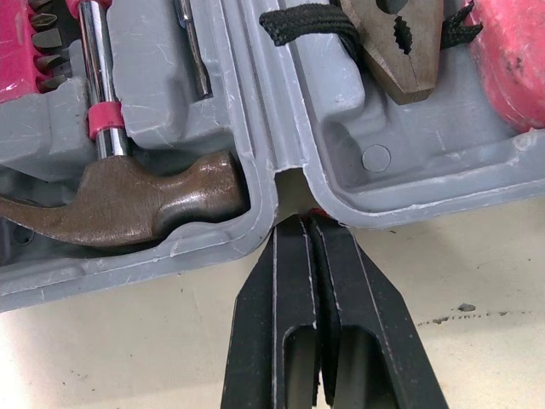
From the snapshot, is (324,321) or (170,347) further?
(170,347)

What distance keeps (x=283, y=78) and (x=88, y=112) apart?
6.1cm

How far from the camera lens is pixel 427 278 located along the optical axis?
9.6cm

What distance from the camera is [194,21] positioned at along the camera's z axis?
3.91 inches

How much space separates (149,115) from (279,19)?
0.05 metres

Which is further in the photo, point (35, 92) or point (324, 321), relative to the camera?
point (35, 92)

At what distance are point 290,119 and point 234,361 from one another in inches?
2.34

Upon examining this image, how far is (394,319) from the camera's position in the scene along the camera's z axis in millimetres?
60

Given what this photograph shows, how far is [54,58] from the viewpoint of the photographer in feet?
0.35

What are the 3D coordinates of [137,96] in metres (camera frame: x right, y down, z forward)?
(-0.040, -0.032, 0.099)

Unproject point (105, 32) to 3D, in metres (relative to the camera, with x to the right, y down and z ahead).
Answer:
(-0.053, -0.054, 0.104)

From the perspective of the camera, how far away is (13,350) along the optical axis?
0.391 ft

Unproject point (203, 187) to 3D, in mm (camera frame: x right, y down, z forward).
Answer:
(-18, -5, 88)

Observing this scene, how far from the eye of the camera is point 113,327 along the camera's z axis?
0.11m

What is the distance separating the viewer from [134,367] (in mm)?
110

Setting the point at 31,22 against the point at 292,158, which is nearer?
the point at 292,158

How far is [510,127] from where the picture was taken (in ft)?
0.29

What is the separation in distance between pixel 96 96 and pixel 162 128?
0.083ft

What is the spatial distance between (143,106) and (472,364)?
4.73 inches

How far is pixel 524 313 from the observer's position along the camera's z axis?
0.09 metres

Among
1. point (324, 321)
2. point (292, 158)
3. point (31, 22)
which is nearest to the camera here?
point (324, 321)

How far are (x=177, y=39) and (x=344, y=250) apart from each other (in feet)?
0.26

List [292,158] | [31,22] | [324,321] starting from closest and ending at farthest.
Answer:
[324,321]
[292,158]
[31,22]
